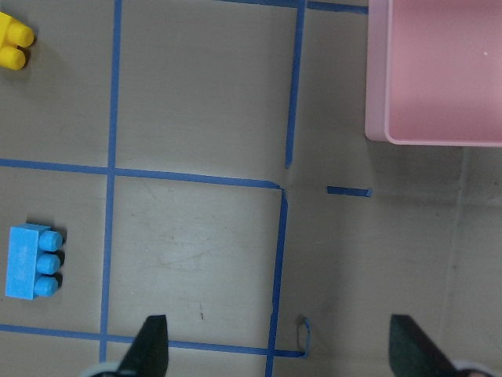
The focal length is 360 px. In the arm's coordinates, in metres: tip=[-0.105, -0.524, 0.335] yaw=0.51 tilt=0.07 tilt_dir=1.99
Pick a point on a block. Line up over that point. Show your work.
Block: at (34, 243)
Spot straight below the gripper: (262, 219)
Gap right in the image ≈ -0.303 m
Gap up in the image ≈ -0.022 m
Image right, in the arm's axes = (cos(yaw), sin(yaw)) = (cos(0.51), sin(0.51)) = (0.873, 0.488)
Image up, in the arm's axes = (-sin(yaw), cos(yaw)) = (-0.488, 0.873)
Move = gap right · image right + gap up · image up = -0.303 · (0.873, 0.488) + (-0.022) · (-0.488, 0.873) = (-0.254, -0.167) m
New position = tip + move = (-0.105, -0.524) + (-0.254, -0.167) = (-0.359, -0.691) m
Length of the move = √((-0.254)² + (-0.167)²) = 0.304 m
Already lined up (within 0.02 m)? 0.304 ≥ 0.02, so no
